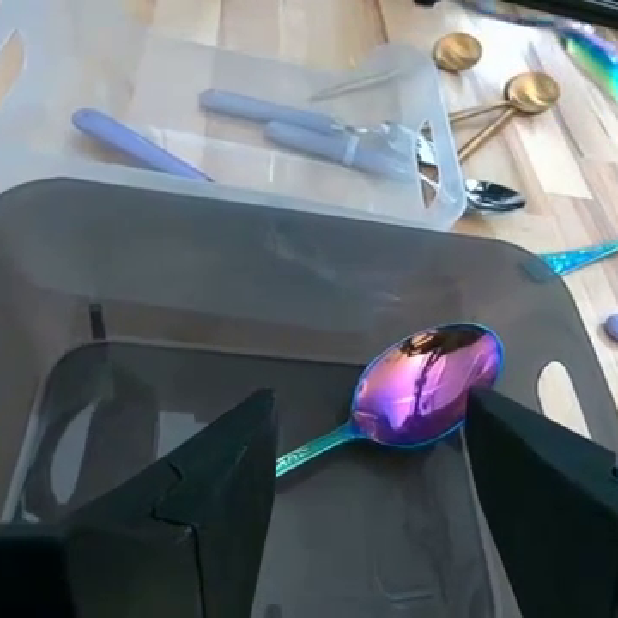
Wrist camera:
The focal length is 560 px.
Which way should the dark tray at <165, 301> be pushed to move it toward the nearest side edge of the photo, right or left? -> left
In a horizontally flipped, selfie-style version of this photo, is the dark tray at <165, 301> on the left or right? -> right
